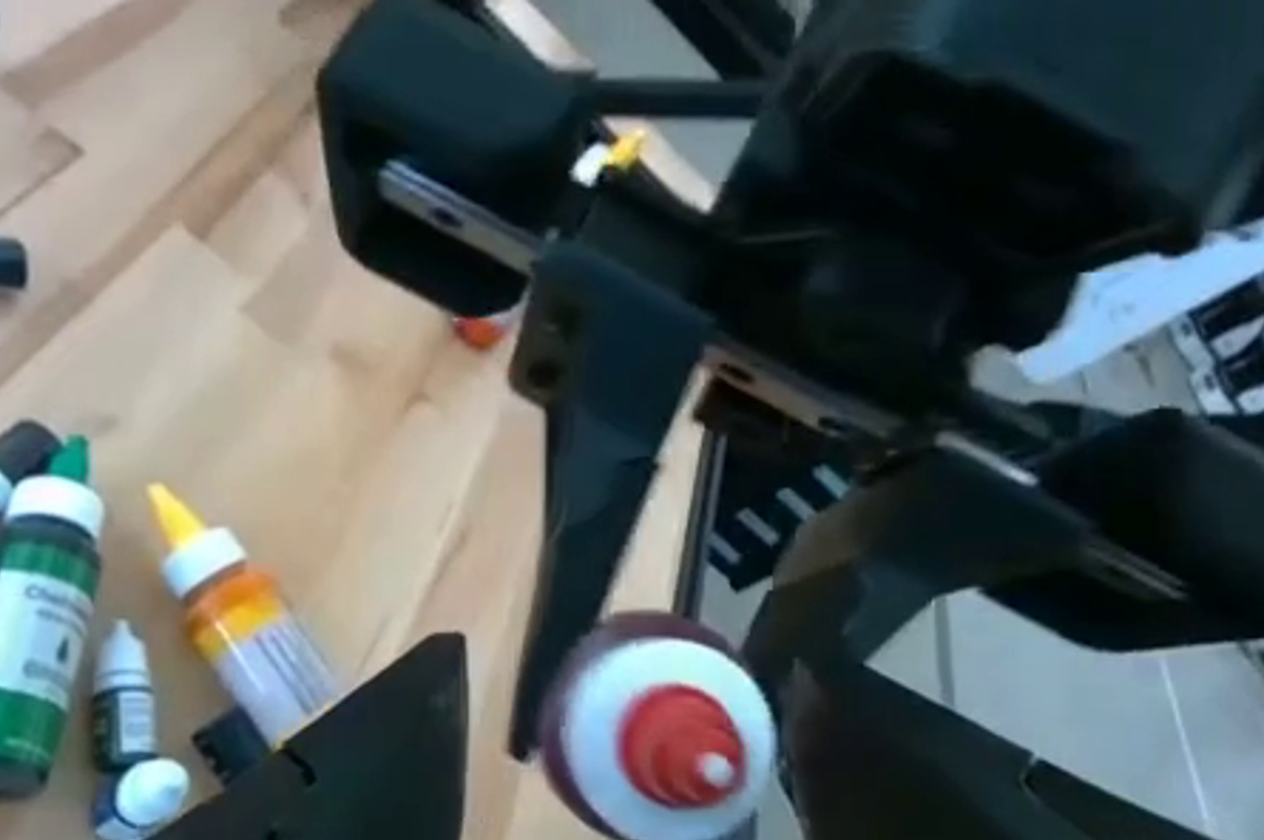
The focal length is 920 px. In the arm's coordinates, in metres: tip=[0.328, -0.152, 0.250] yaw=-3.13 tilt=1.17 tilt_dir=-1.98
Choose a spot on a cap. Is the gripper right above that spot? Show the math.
Cap: at (666, 736)
Going straight down, the gripper lands at: (572, 712)
Gap right in the image ≈ 0.009 m
Gap up in the image ≈ -0.003 m
Image right, in the arm's axes = (cos(yaw), sin(yaw)) = (cos(-3.13), sin(-3.13)) = (-1.000, -0.012)
Image up, in the arm's axes = (-sin(yaw), cos(yaw)) = (0.012, -1.000)
Move = gap right · image right + gap up · image up = 0.009 · (-1.000, -0.012) + (-0.003) · (0.012, -1.000) = (-0.009, 0.003) m
Goal = tip + move = (0.328, -0.152) + (-0.009, 0.003) = (0.319, -0.149) m
Distance to move = √((-0.009)² + 0.003²) = 0.009 m
Lined up (within 0.02 m)? 0.009 < 0.02, so yes
